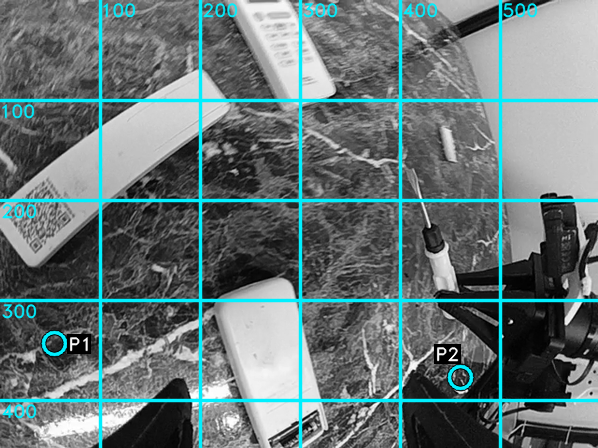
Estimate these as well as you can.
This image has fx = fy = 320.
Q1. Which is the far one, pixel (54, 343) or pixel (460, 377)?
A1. Pixel (460, 377).

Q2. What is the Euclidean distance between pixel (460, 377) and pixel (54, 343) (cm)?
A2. 46.4 cm.

